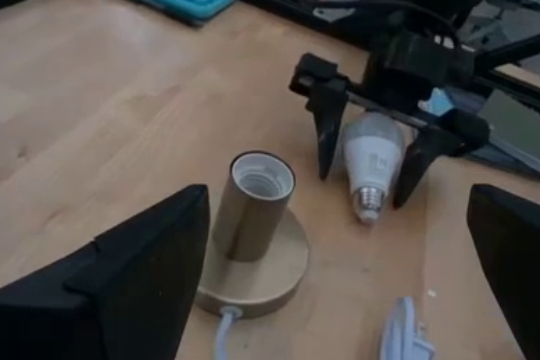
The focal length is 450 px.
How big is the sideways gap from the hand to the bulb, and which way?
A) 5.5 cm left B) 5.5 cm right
B
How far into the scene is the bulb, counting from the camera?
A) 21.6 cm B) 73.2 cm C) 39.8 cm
C
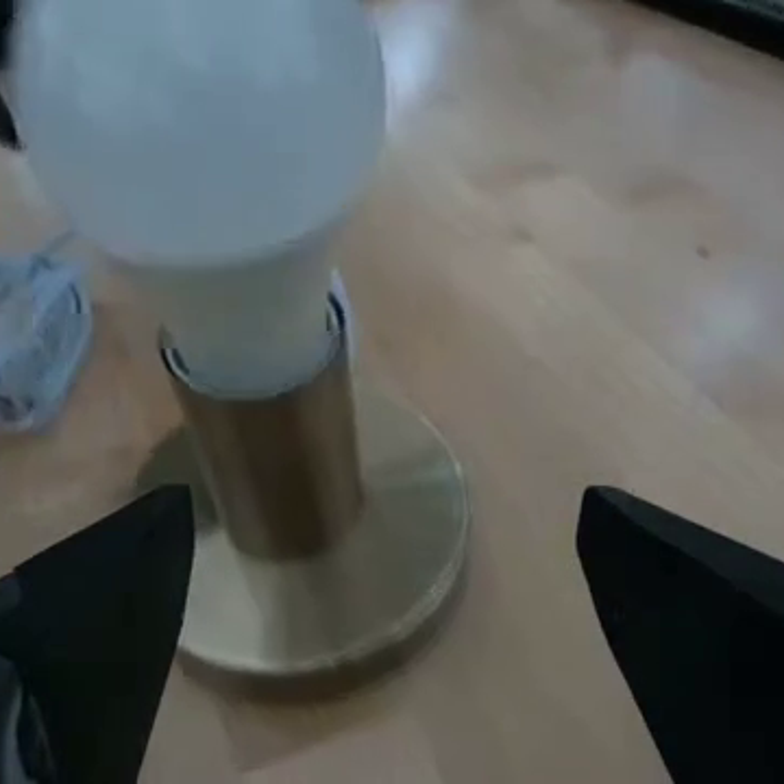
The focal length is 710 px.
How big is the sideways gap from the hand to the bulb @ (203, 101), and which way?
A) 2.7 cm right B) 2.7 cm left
B
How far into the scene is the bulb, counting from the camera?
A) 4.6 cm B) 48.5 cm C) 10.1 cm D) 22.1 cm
C
